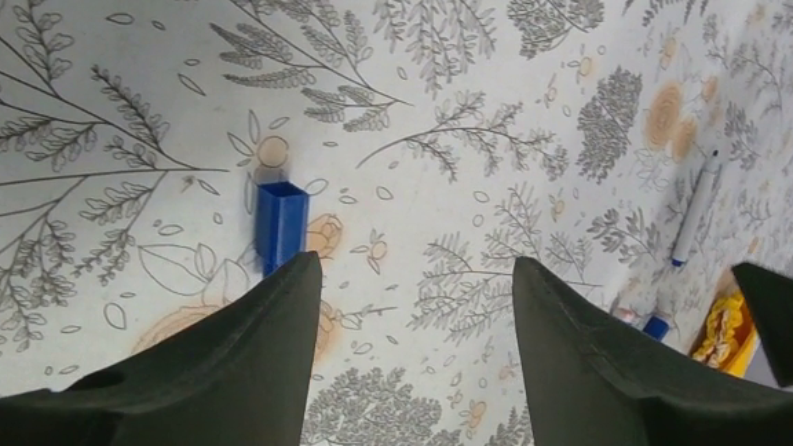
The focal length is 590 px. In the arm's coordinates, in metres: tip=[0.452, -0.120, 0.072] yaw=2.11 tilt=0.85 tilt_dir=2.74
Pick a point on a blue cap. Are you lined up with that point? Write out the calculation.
Blue cap: pixel (281, 208)
Where the gripper would land if it went straight down: (309, 204)
Gap right in the picture ≈ -0.010 m
Gap up in the picture ≈ 0.001 m
Picture right, in the arm's axes = (cos(yaw), sin(yaw)) = (cos(2.11), sin(2.11)) = (-0.513, 0.858)
Picture up, in the arm's axes = (-sin(yaw), cos(yaw)) = (-0.858, -0.513)
Move = gap right × picture right + gap up × picture up = -0.010 × (-0.513, 0.858) + 0.001 × (-0.858, -0.513) = (0.004, -0.009) m
Goal = tip + move = (0.452, -0.120) + (0.004, -0.009) = (0.456, -0.129) m
Length of the move = √(0.004² + (-0.009)²) = 0.010 m
Lined up (within 0.02 m)? 0.010 < 0.02, so yes
